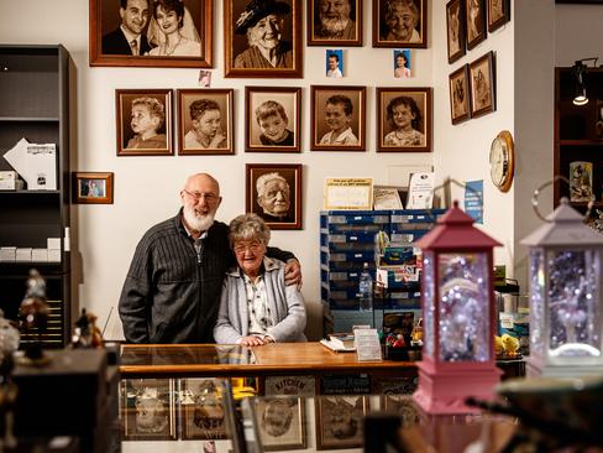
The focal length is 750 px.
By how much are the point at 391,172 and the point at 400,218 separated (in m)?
0.73

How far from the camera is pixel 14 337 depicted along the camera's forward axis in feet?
5.93

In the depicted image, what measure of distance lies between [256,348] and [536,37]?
2218mm

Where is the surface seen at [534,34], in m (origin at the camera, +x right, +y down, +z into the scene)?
(1.25, -1.03, 4.01)

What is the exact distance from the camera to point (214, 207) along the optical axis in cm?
492

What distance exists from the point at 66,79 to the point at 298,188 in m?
1.87

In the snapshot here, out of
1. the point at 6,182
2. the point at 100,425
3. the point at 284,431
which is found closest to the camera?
the point at 100,425

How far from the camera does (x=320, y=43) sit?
5749 mm

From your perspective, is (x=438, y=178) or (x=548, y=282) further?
(x=438, y=178)

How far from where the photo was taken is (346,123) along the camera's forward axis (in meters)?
5.79

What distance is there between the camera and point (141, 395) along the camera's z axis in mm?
2959

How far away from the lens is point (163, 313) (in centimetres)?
480

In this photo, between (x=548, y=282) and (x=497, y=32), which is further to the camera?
(x=497, y=32)

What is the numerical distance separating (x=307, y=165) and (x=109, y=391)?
4028 millimetres

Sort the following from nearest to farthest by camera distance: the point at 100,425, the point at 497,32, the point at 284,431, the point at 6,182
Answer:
the point at 100,425, the point at 284,431, the point at 497,32, the point at 6,182

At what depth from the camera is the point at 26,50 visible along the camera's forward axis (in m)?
5.40

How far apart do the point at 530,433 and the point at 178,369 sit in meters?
2.22

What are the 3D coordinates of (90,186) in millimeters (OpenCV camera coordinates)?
(-1572, -300, 5620)

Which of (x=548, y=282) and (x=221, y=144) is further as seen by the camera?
(x=221, y=144)

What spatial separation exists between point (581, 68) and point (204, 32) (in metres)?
2.82

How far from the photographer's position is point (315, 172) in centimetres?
578

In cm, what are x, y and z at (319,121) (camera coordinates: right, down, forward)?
(14, -80, 576)

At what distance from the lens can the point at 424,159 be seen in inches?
230
